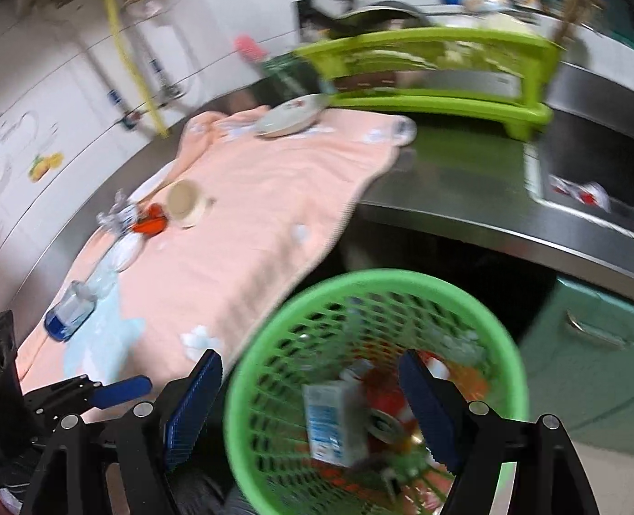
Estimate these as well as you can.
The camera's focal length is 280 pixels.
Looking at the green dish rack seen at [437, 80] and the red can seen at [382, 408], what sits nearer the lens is the red can.
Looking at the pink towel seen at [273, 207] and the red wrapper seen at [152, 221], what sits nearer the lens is the pink towel.
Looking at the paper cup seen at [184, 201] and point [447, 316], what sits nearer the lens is point [447, 316].
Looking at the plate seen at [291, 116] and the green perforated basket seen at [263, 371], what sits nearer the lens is the green perforated basket.
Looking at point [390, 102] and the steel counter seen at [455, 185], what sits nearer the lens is the steel counter seen at [455, 185].
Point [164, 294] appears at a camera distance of 32.4 centimeters.
